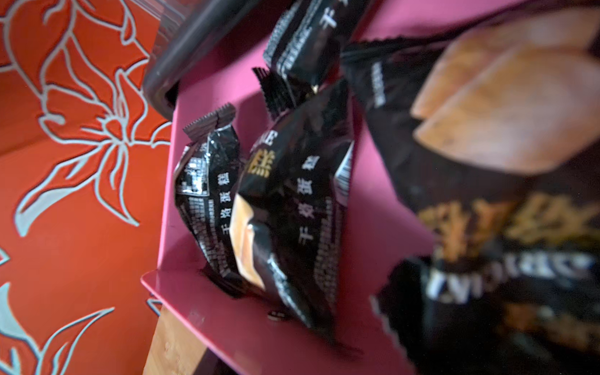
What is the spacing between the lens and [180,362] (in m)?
0.354

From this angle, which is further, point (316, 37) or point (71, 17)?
point (71, 17)

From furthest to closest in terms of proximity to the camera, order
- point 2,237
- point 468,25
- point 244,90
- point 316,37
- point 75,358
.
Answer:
point 75,358 → point 2,237 → point 244,90 → point 316,37 → point 468,25

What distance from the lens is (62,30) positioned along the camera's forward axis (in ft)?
1.192

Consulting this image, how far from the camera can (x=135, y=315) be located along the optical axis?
1.562ft

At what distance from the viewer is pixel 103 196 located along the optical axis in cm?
42.0

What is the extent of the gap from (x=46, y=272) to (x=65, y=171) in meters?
0.166

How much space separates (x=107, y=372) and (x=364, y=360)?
2.073 feet

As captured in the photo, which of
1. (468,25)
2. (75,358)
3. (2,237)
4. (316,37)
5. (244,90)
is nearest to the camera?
(468,25)

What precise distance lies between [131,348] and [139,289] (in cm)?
12.0

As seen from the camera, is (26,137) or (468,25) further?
(26,137)

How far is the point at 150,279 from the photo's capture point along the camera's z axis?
0.119 meters

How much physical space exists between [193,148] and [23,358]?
1.838ft

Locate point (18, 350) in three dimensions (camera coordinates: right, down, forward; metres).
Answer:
(-0.467, 0.253, 0.351)

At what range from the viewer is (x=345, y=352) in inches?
3.02

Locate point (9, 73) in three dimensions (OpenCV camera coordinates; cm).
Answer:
(-43.9, -16.2, 32.4)

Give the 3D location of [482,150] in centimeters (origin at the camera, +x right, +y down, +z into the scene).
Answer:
(3.6, -0.7, 5.2)

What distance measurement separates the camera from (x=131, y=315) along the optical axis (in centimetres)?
47.0

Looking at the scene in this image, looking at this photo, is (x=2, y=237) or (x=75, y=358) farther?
(x=75, y=358)

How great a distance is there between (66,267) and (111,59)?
361 millimetres

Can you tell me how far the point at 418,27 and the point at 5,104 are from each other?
1.789ft

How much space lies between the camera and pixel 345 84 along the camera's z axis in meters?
0.087

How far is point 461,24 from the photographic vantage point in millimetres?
74
